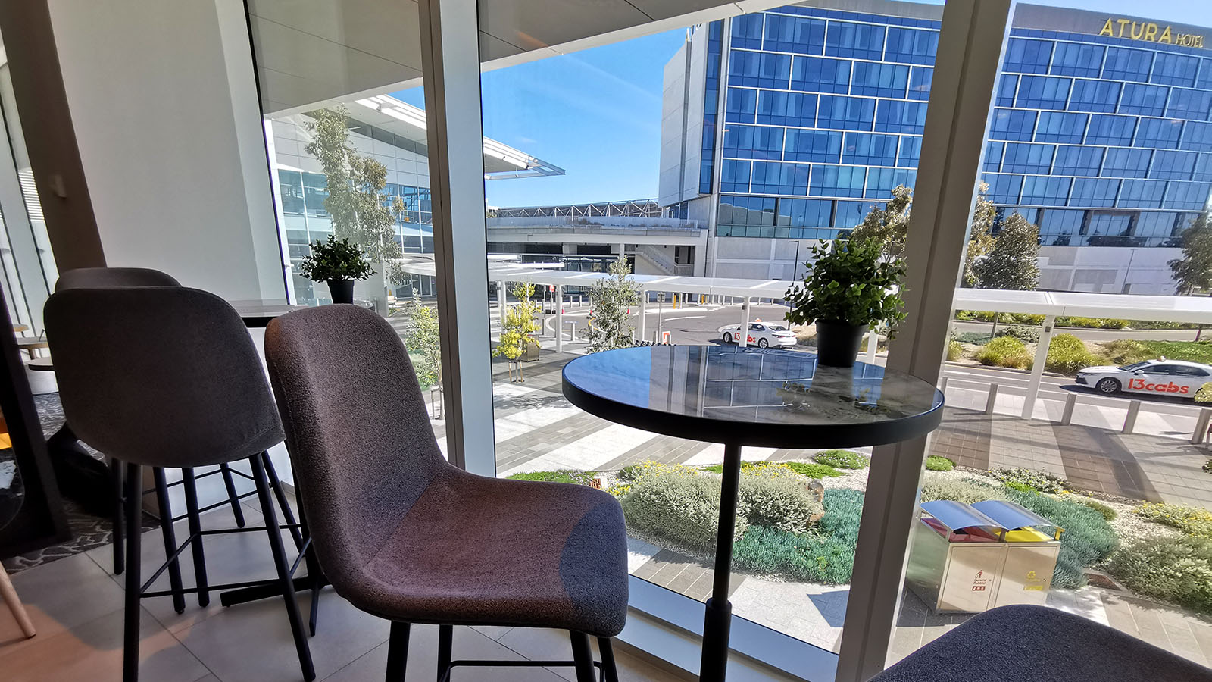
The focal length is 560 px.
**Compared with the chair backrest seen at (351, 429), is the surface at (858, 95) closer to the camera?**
No.

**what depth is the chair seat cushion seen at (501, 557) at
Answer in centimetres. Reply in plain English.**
The z-distance from the camera to the chair seat cushion seen at (501, 557) is 82.8 centimetres.

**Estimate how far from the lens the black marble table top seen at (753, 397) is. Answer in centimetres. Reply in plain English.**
The black marble table top seen at (753, 397) sits 82.5 centimetres from the camera.

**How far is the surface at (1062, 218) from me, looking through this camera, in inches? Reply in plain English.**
The camera is separated from the surface at (1062, 218) by 38.5 inches.

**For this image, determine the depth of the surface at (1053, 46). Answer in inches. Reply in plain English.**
Relative to the camera, the surface at (1053, 46) sits at a depth of 37.8 inches.

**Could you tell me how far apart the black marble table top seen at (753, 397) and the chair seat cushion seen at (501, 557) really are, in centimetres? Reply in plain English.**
The segment joining the black marble table top seen at (753, 397) and the chair seat cushion seen at (501, 557) has a length of 44.4 centimetres.

